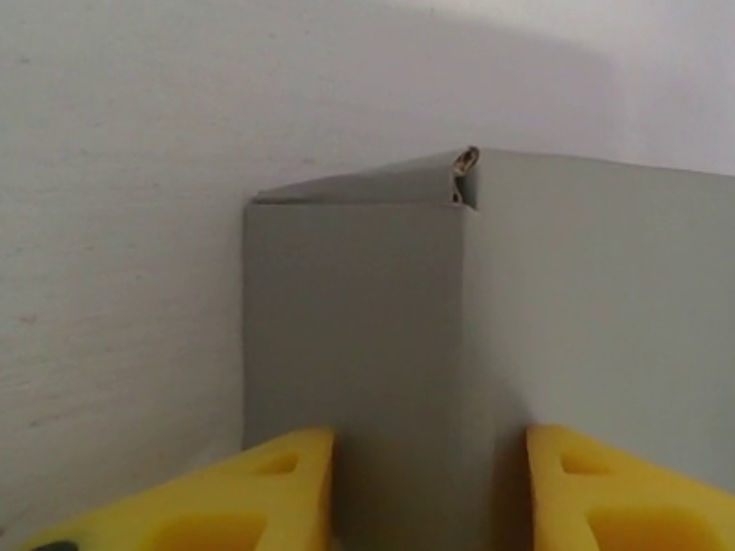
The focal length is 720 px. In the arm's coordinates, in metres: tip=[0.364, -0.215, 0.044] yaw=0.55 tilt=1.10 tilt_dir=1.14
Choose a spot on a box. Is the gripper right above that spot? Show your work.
Box: pixel (625, 314)
Going straight down, the gripper lands at: (253, 437)
Offset right in the picture ≈ 0.017 m
Offset up in the picture ≈ 0.019 m
Picture right, in the arm's axes = (cos(yaw), sin(yaw)) = (cos(0.55), sin(0.55)) = (0.853, 0.523)
Picture up, in the arm's axes = (-sin(yaw), cos(yaw)) = (-0.523, 0.853)
Move = offset right × picture right + offset up × picture up = 0.017 × (0.853, 0.523) + 0.019 × (-0.523, 0.853) = (0.005, 0.025) m
Goal = tip + move = (0.364, -0.215) + (0.005, 0.025) = (0.369, -0.190) m
Distance to move = √(0.005² + 0.025²) = 0.025 m
Lined up (within 0.02 m)? 0.025 ≥ 0.02, so no
